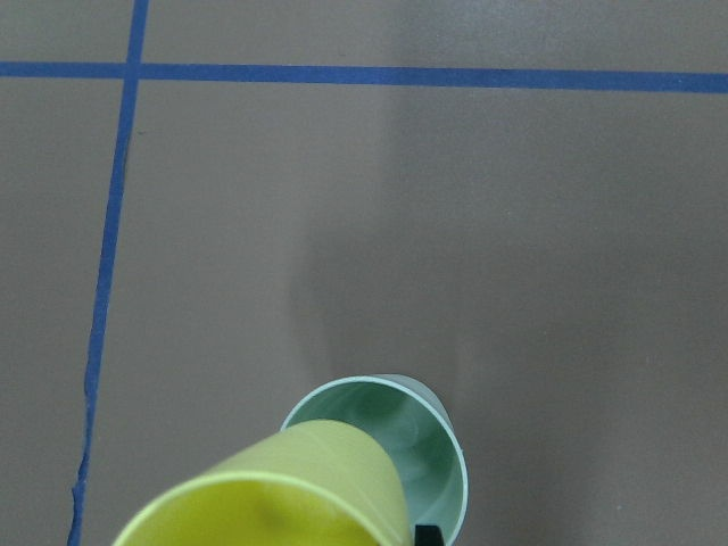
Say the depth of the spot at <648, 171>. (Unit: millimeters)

265

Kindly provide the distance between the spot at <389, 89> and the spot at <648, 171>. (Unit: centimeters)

14.2

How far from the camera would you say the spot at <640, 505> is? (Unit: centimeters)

26.0

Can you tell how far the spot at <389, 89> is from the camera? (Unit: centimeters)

29.1

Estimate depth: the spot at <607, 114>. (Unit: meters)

0.270

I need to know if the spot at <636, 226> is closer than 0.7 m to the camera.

Yes

